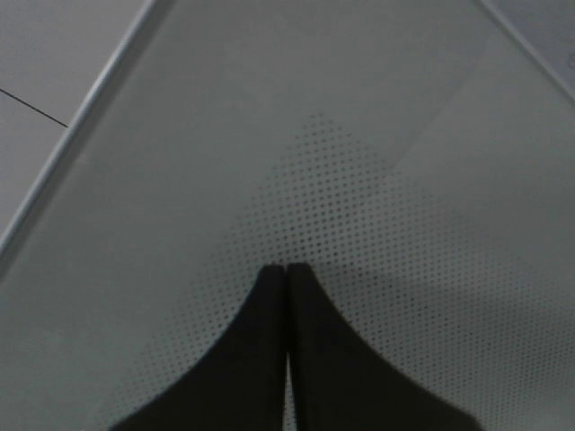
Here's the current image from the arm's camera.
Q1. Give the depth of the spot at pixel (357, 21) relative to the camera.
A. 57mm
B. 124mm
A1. B

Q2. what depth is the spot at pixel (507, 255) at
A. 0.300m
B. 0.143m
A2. B

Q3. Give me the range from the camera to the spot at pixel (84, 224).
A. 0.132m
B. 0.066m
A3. A

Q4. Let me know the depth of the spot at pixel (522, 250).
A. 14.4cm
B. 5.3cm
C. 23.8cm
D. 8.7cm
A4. A

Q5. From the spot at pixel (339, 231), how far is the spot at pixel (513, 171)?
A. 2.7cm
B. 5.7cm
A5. B

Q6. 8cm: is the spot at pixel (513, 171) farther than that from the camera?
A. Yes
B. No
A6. A

